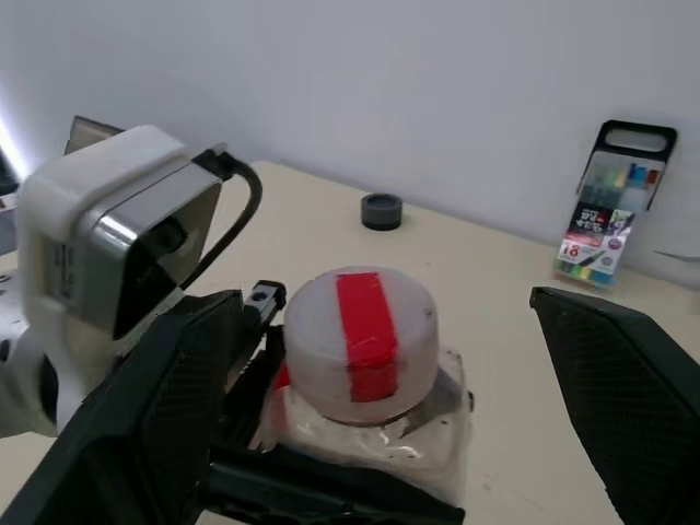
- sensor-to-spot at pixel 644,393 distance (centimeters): 6.6
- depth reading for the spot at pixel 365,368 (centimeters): 8.6
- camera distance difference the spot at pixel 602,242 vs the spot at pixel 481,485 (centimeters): 18.3
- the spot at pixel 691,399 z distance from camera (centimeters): 5.9
